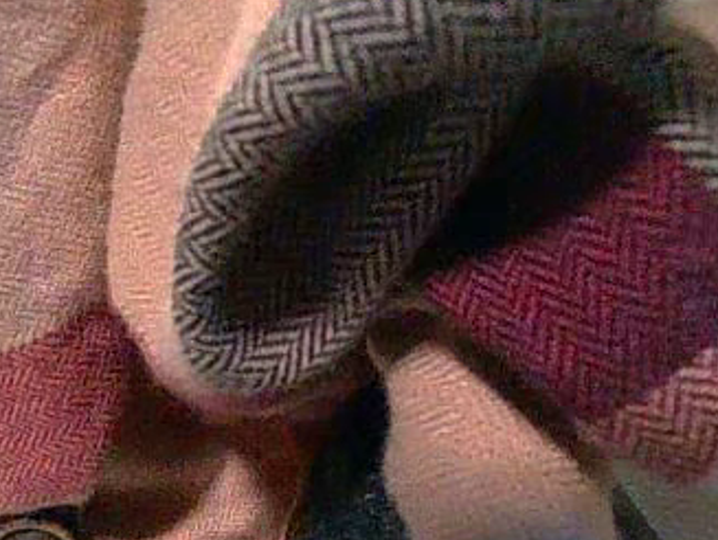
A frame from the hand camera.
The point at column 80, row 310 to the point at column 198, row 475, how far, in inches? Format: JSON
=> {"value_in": 0.8}
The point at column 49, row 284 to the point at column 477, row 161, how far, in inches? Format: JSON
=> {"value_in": 1.6}
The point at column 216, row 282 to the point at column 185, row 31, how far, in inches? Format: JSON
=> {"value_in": 0.8}
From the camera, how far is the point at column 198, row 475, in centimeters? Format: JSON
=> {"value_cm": 8.9}
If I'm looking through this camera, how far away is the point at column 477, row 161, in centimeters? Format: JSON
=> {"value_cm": 5.8}
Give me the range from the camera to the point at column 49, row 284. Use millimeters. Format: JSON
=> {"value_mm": 78}
